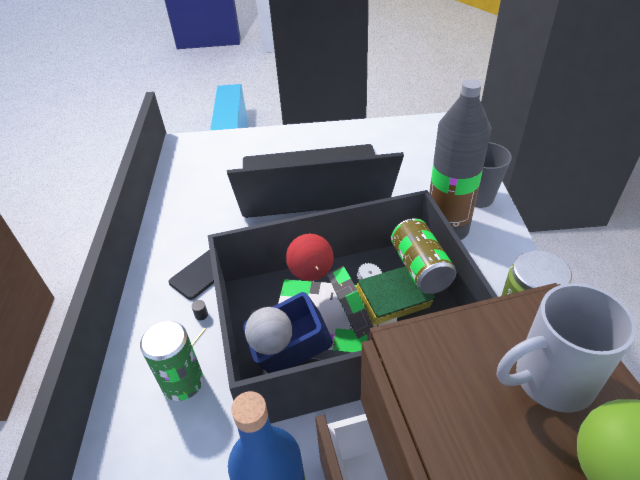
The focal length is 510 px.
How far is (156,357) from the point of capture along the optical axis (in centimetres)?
69.9

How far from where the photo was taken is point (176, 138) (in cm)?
131.1

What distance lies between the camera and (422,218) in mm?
960

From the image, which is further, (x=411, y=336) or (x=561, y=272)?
(x=561, y=272)

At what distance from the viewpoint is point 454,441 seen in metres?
0.44

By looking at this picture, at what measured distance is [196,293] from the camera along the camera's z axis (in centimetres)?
92.5

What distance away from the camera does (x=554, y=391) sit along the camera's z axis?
17.41 inches

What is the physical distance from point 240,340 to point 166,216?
0.38 meters

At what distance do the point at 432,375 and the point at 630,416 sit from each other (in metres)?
0.17

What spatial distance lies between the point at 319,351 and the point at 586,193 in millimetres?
1663

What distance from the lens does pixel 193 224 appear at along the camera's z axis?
107.1cm

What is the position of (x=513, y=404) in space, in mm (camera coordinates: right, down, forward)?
(176, 150, 466)

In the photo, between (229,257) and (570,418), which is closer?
(570,418)

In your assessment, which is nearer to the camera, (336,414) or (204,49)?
(336,414)

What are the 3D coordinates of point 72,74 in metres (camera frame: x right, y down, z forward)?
(-1.652, -1.105, 3.410)

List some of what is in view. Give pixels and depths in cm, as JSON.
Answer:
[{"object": "sponge", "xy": [392, 295], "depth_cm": 82.7}, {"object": "bottle", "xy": [460, 157], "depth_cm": 86.0}]

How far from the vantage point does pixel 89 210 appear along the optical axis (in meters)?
2.38

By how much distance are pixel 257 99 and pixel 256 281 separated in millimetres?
2313
